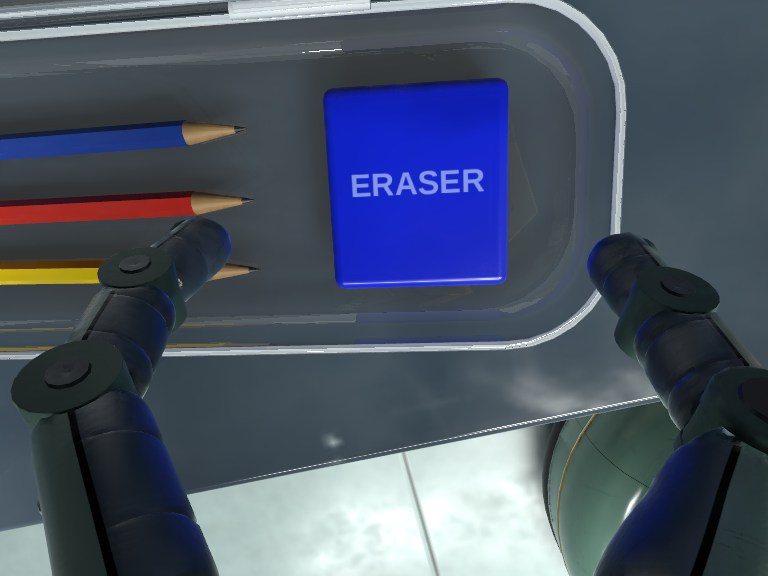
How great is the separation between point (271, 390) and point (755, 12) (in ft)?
0.62

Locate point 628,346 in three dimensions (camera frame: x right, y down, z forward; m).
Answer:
(0.038, 0.009, 0.079)

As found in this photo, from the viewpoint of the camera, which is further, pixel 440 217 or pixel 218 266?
pixel 440 217

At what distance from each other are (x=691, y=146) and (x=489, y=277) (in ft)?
0.24

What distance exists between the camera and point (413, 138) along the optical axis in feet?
0.45

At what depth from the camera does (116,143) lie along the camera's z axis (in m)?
0.15

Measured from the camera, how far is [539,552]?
76.1cm

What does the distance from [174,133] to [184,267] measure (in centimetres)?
8.9

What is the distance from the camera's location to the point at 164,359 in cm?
18.0

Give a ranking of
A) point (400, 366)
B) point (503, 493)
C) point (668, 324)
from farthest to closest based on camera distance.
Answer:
1. point (503, 493)
2. point (400, 366)
3. point (668, 324)

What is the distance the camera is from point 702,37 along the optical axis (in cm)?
14.5

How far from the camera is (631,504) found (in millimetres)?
538

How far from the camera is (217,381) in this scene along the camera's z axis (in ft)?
0.59

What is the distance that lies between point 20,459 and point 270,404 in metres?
0.10

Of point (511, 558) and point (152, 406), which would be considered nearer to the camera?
point (152, 406)

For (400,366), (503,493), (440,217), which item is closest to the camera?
(440,217)

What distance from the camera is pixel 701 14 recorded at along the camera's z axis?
0.473 ft

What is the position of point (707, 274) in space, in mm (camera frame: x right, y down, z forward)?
(102, -4, 160)

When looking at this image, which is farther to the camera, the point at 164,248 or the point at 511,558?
the point at 511,558

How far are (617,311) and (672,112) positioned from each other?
10.0cm

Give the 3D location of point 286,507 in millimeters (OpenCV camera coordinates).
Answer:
(-149, 336, 777)

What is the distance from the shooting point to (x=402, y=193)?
0.14m

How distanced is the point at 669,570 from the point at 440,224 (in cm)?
10.8
